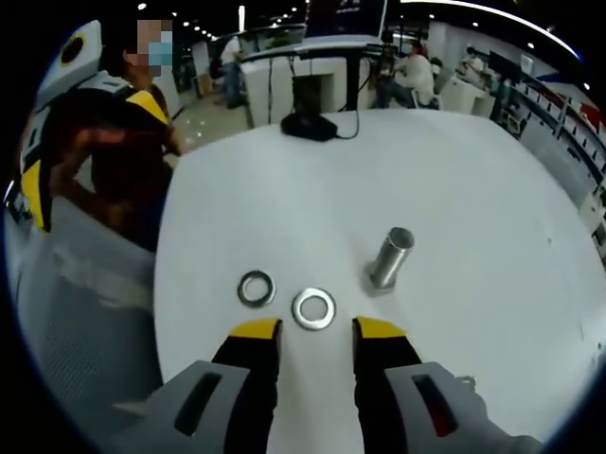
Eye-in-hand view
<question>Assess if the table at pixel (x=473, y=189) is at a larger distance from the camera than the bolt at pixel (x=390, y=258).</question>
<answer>Yep.</answer>
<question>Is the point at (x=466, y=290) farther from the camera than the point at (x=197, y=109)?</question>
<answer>Nope.</answer>
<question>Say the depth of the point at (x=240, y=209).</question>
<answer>0.232 metres.</answer>
